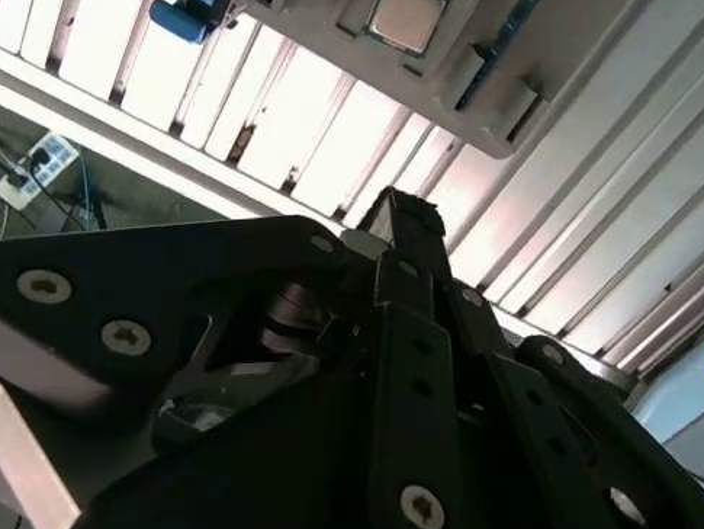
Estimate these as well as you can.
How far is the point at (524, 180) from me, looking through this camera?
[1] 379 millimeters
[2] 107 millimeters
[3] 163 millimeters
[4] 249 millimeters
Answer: [1]
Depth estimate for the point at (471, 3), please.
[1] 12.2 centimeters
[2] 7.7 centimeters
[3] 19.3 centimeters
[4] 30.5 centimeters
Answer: [4]
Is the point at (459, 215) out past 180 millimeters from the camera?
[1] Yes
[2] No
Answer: [1]
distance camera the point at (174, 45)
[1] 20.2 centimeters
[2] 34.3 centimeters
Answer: [2]
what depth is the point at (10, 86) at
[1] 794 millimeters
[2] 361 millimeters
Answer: [2]
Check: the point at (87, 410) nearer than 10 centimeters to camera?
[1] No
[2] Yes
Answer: [2]
